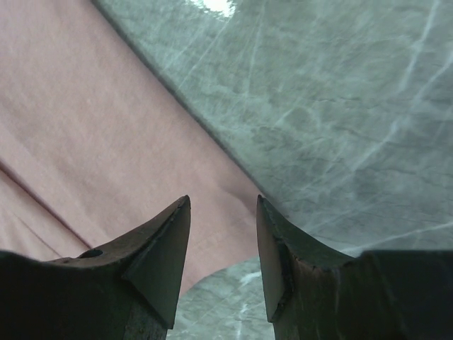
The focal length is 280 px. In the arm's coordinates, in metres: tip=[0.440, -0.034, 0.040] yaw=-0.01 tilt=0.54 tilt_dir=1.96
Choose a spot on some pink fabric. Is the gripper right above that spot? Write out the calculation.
Pink fabric: pixel (101, 149)
Spot straight below the gripper: (233, 183)
Offset right in the image ≈ -0.090 m
Offset up in the image ≈ 0.016 m
Image right, in the arm's axes = (cos(yaw), sin(yaw)) = (cos(-0.01), sin(-0.01)) = (1.000, -0.010)
Image up, in the arm's axes = (-sin(yaw), cos(yaw)) = (0.010, 1.000)
Move = offset right × image right + offset up × image up = -0.090 × (1.000, -0.010) + 0.016 × (0.010, 1.000) = (-0.090, 0.017) m
Target = tip + move = (0.440, -0.034) + (-0.090, 0.017) = (0.350, -0.017) m
Distance to move = √((-0.090)² + 0.017²) = 0.092 m
Lined up (within 0.02 m)? 0.092 ≥ 0.02, so no
